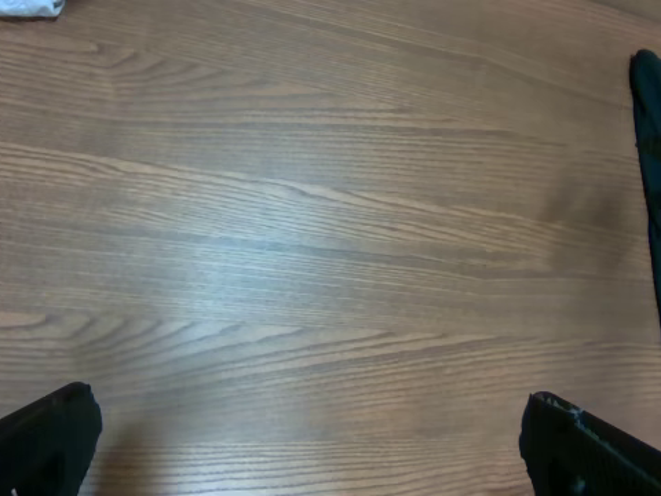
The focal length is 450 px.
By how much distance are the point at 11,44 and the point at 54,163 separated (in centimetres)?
12.8

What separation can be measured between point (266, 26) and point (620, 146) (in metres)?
0.567

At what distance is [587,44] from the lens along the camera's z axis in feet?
2.351

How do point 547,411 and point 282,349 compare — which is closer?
point 547,411

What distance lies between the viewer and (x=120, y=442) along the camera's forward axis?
0.417 m

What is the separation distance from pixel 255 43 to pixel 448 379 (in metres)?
0.463

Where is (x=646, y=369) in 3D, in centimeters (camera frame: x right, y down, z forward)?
(45.9, 17.7, 66.3)

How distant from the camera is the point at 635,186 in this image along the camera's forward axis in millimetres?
708

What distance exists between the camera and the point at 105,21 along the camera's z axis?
1.528 ft

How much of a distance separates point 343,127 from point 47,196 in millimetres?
332

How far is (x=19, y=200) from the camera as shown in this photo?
1.361 feet

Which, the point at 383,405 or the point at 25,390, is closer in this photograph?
the point at 25,390

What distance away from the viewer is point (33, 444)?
0.072m

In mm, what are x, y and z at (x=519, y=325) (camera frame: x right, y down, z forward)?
(248, 102, 596)

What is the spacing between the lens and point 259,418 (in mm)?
466

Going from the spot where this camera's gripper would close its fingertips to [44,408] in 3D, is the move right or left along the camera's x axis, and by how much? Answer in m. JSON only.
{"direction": "left", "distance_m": 0.045}

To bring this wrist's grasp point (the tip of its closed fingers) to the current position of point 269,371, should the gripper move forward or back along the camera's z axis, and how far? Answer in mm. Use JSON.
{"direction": "forward", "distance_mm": 381}

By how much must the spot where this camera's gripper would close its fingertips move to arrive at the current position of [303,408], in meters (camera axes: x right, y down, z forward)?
(-0.024, 0.140, 0.388)

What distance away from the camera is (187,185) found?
473 mm

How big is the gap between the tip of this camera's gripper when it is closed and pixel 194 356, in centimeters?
38.8

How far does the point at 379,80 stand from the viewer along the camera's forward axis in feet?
1.883

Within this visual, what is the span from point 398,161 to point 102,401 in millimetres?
424

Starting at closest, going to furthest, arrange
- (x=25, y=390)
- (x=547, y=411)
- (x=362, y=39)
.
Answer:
(x=547, y=411) → (x=25, y=390) → (x=362, y=39)

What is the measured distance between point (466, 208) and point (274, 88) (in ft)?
0.939

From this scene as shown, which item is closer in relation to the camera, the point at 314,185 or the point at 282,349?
the point at 282,349

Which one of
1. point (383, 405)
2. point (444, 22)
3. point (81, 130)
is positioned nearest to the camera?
point (81, 130)

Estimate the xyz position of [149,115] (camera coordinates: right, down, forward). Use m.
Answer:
(-0.194, -0.142, 0.469)
